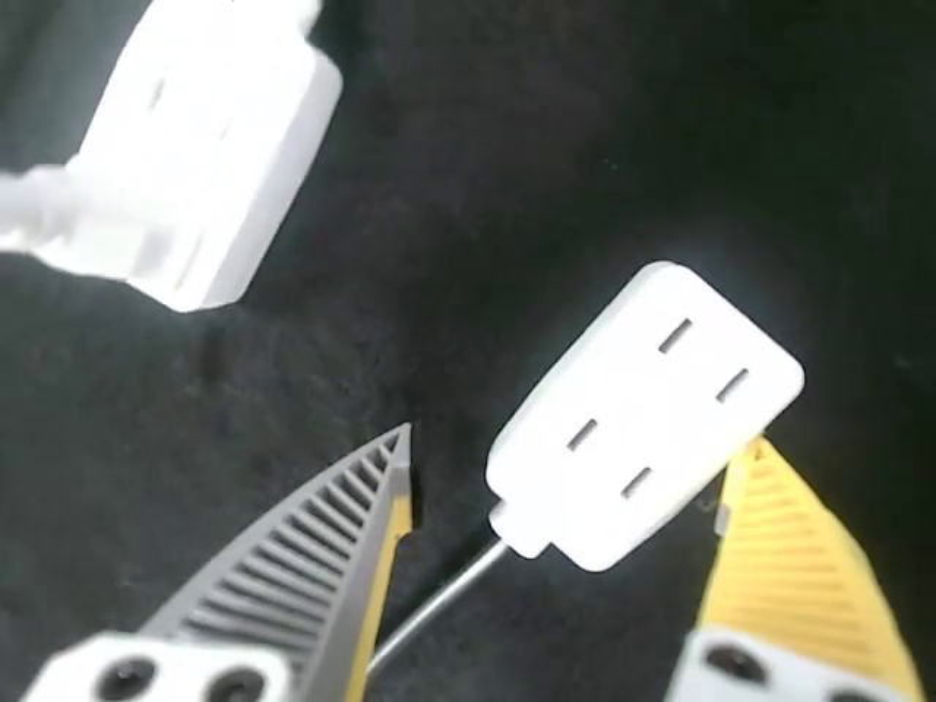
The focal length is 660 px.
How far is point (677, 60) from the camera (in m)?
0.118
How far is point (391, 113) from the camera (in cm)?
12.3
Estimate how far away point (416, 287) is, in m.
0.128
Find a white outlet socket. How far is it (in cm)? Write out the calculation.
Pixel: (644, 416)
Edge pixels: (519, 554), (738, 310)
Apparent size = √((738 - 519)² + (554 - 310)²) = 328 px
Actual size ≈ 5.6 cm
Depth = focal length · actual size / apparent size = 660 · 5.6 / 328 = 11.3 cm
